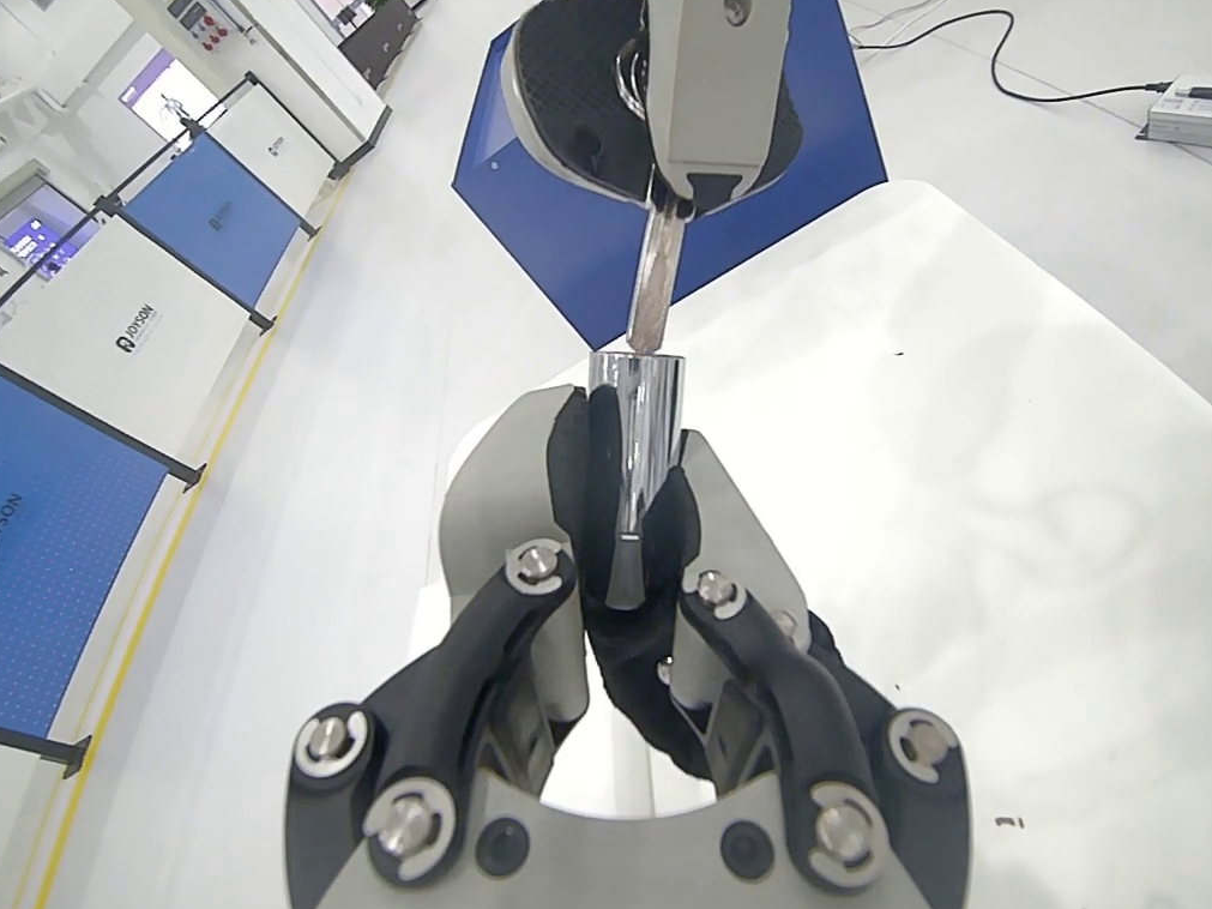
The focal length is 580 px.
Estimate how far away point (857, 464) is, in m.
0.413
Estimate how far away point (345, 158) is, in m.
5.706
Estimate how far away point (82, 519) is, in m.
2.484
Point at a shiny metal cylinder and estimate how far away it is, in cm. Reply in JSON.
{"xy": [645, 383], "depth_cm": 11.1}
